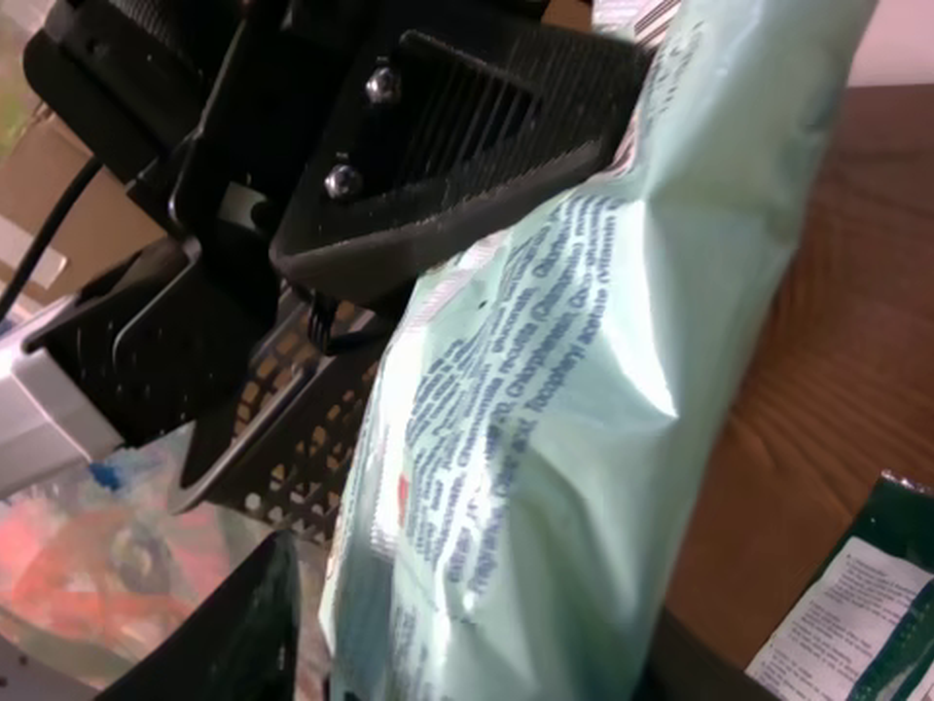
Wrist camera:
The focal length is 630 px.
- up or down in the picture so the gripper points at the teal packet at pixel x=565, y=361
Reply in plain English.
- The answer is up.
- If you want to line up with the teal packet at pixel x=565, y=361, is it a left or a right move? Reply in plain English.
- The teal packet at pixel x=565, y=361? right.
